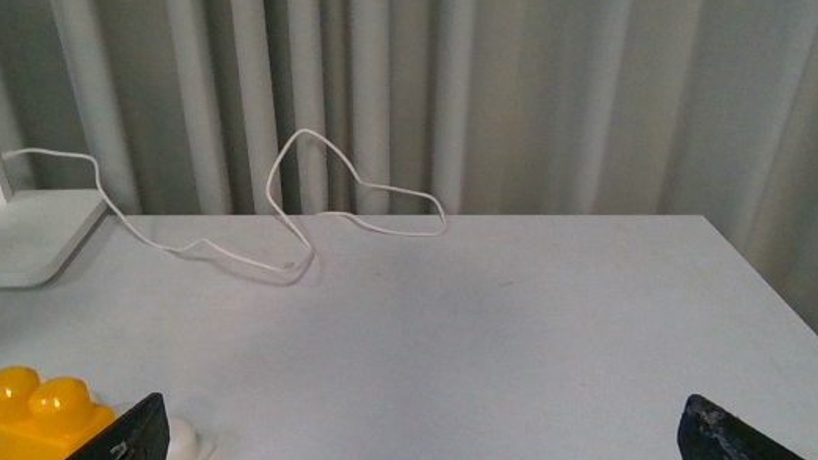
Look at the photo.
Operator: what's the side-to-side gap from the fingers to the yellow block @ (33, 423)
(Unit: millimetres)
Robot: left 160 millimetres
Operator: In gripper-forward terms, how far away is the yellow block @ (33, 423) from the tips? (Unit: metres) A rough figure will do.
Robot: 0.14 metres
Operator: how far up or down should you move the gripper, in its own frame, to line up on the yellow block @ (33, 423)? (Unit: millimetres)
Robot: down 137 millimetres
